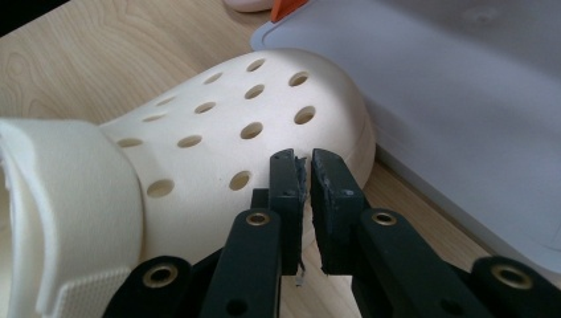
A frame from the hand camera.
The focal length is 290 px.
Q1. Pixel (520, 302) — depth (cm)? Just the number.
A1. 4.9

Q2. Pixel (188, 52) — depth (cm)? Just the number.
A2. 25.1

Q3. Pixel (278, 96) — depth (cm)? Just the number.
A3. 11.9

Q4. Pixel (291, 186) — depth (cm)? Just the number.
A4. 7.8

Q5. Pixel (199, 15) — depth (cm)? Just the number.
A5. 27.8

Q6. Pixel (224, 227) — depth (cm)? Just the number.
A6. 9.0

